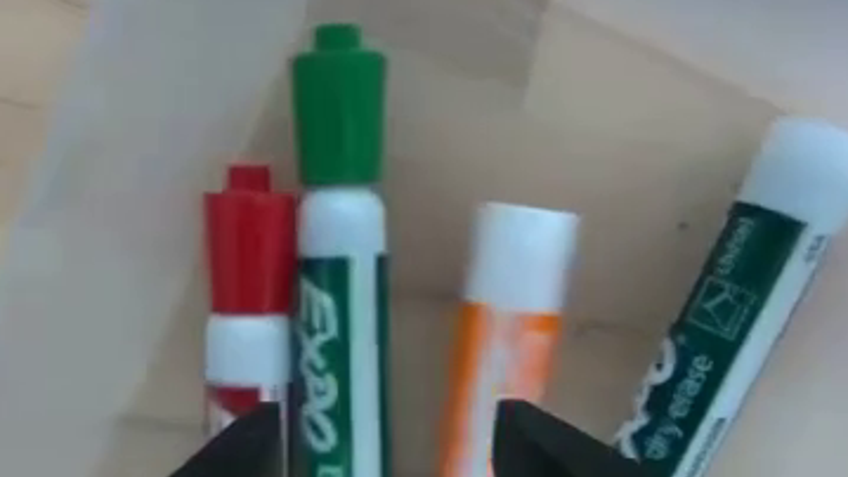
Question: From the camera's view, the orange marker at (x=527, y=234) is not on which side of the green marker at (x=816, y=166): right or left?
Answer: Right.

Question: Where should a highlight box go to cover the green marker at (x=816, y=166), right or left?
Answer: Right.

